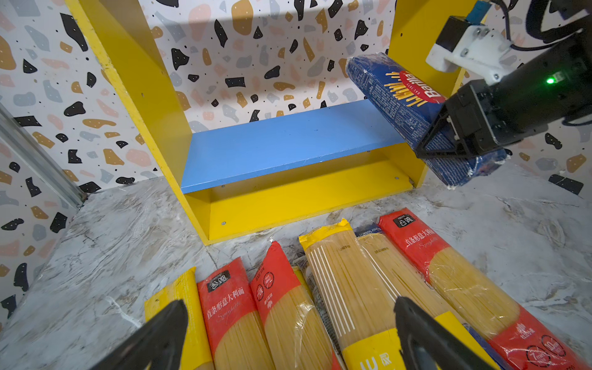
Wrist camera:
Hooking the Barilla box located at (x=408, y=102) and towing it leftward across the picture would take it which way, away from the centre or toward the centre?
toward the centre
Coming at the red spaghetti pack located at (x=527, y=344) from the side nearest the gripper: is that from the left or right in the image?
left
